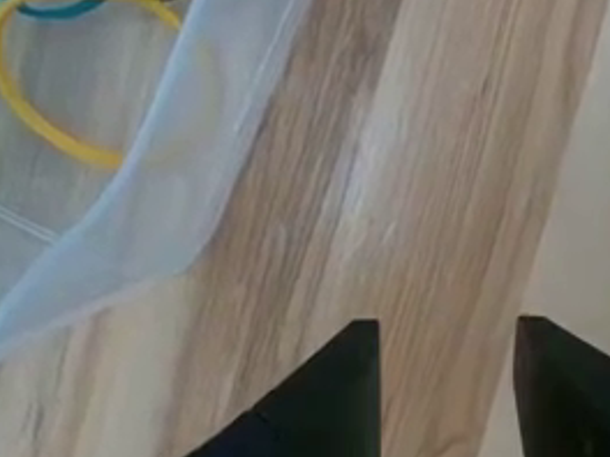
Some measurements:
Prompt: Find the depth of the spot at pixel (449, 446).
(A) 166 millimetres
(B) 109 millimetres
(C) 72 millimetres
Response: A

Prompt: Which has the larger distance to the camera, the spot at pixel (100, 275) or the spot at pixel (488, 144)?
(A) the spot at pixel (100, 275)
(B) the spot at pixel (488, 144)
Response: A

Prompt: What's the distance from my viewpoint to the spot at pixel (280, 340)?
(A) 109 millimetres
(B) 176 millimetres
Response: B

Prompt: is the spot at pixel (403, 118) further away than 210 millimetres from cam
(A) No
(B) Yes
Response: A

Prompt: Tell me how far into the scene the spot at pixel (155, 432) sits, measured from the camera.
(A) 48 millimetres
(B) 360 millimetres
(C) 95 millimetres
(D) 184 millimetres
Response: D

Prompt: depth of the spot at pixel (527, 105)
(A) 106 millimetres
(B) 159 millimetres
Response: B

